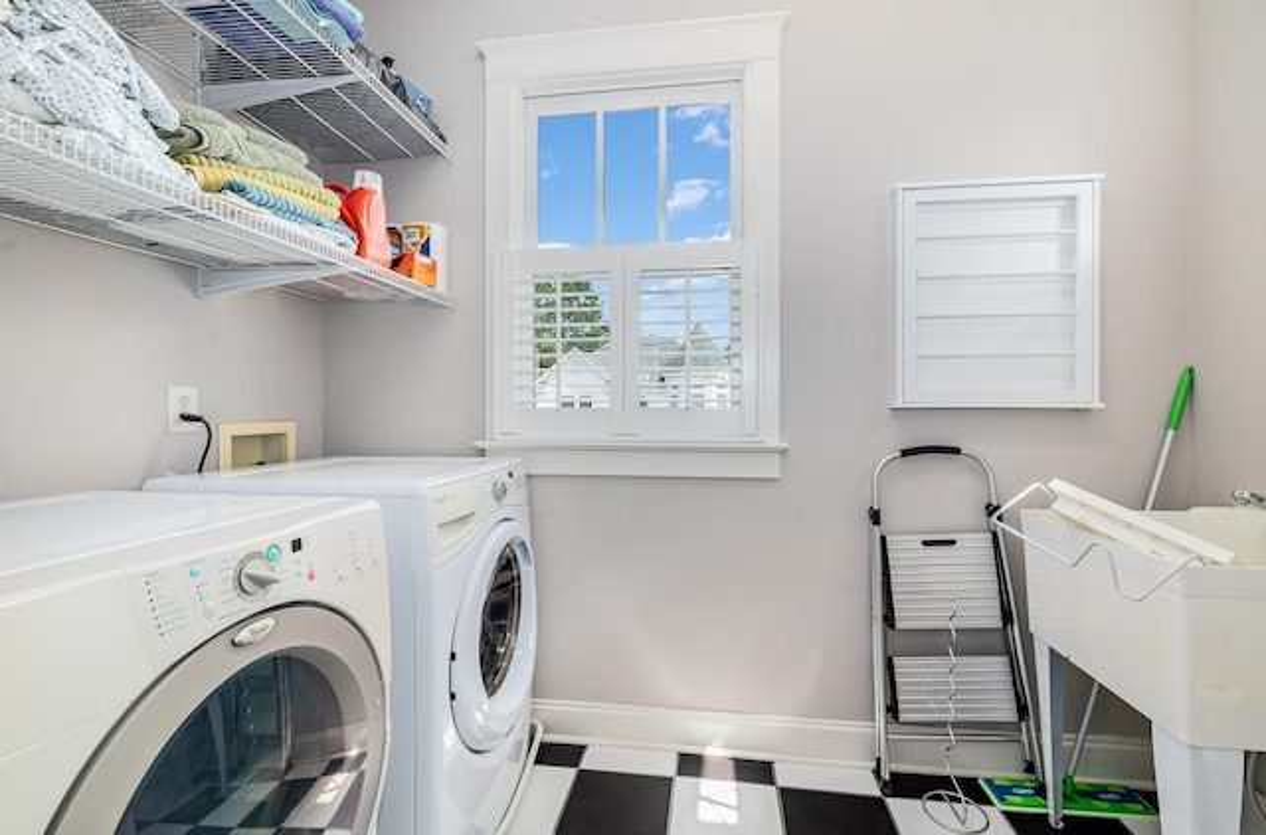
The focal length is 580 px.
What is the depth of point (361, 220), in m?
1.61
